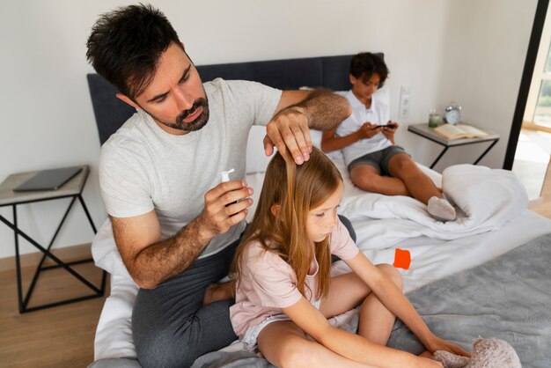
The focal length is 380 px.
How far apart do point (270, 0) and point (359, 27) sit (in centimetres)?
60

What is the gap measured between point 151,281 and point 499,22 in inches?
97.2

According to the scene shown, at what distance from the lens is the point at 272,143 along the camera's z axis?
962 millimetres

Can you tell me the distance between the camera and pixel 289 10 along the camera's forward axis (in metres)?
2.11

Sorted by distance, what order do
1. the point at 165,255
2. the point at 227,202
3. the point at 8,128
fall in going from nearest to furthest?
the point at 227,202
the point at 165,255
the point at 8,128

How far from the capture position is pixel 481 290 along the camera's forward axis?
1.15 meters

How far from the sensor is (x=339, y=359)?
0.88 meters

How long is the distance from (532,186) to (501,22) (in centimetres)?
104

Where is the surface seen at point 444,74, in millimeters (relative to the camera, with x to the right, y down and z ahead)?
(1178, -762, 2635)

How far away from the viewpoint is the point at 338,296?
3.69ft

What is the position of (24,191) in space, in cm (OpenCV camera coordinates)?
(-113, 3, 171)

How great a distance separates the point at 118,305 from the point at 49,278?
1.15 metres

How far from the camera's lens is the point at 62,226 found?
7.02ft

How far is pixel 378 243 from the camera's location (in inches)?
54.8

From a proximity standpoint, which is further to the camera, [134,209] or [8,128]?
[8,128]

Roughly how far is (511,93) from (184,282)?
2.25m

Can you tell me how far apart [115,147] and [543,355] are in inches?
48.5

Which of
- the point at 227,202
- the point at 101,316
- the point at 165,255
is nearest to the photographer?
the point at 227,202

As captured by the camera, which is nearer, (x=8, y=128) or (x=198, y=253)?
(x=198, y=253)

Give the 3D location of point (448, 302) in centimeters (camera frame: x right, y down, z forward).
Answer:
(51, 35, 111)

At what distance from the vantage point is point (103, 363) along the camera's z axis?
957 millimetres

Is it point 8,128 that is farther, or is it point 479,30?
point 479,30

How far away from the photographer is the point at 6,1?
66.4 inches
